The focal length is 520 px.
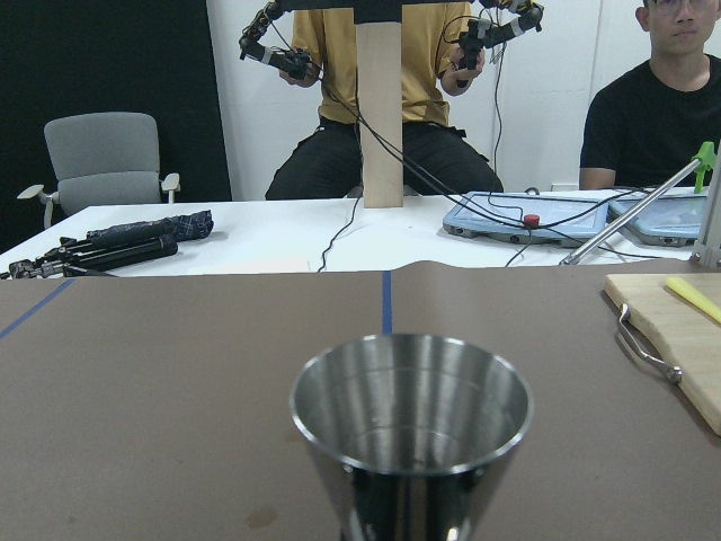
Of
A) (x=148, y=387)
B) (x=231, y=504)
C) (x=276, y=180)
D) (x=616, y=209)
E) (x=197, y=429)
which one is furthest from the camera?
(x=276, y=180)

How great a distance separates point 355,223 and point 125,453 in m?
0.814

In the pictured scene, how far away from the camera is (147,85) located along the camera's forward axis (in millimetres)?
2203

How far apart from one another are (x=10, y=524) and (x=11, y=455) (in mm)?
71

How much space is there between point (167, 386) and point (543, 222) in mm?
779

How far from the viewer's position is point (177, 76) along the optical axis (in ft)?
7.220

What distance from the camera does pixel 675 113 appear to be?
1.374 metres

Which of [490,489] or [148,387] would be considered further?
[148,387]

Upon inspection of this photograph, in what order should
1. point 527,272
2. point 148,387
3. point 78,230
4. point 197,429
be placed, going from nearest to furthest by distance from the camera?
point 197,429 < point 148,387 < point 527,272 < point 78,230

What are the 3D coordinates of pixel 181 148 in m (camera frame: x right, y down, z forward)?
(-0.793, -0.555, 2.319)

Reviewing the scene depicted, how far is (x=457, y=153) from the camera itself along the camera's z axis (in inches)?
56.54

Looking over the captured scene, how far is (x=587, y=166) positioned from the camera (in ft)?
4.798

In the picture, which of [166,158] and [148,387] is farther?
[166,158]

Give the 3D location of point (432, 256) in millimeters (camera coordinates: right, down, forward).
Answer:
(129, -31, 953)

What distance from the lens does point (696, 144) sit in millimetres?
1381

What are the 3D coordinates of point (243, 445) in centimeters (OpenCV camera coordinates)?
(-8.5, 12.4, 37.8)

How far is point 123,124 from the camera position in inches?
86.06

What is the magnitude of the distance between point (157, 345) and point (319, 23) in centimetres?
134.7

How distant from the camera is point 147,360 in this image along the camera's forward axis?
1.599 feet

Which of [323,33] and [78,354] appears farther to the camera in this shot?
[323,33]

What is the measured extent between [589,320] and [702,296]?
10.4cm

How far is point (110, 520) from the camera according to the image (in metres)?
0.323

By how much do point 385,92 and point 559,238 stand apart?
490mm
